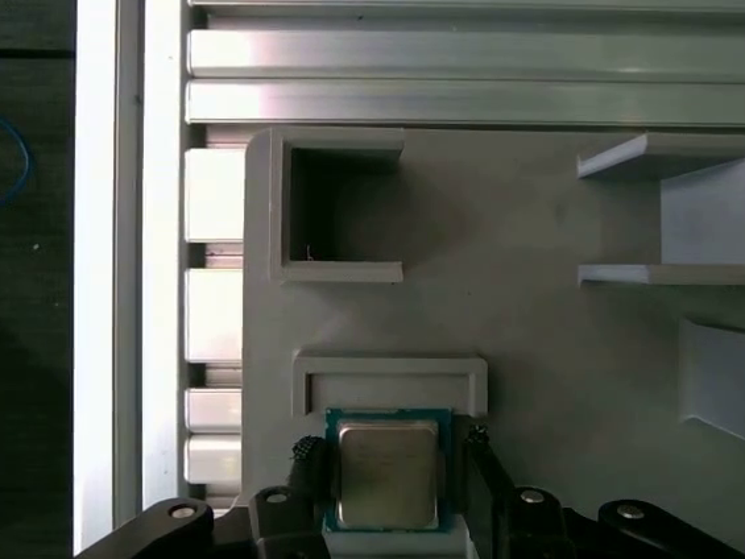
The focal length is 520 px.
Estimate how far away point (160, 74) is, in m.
0.175
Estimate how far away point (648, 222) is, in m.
0.169
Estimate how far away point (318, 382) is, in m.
0.158
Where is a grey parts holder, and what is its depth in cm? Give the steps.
Pixel: (714, 177)
Opposite edges: (675, 135), (675, 284)
Size in pixels = 284 - 135 = 149 px
Physical size ≈ 3.8 cm
Depth = focal length · physical size / size in pixels = 520 · 3.8 / 149 = 13.3 cm
